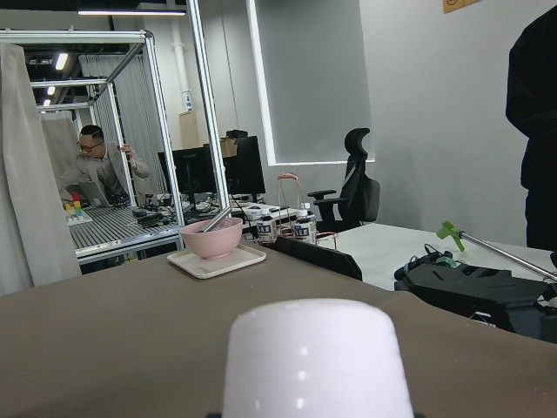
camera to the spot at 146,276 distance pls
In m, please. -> 1.151 metres
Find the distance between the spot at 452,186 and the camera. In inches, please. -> 110.9 inches
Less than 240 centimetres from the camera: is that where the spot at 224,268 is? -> yes
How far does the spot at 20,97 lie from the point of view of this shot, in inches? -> 62.3 inches
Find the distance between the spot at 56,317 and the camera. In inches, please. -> 36.7 inches
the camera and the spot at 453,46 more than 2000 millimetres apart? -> yes
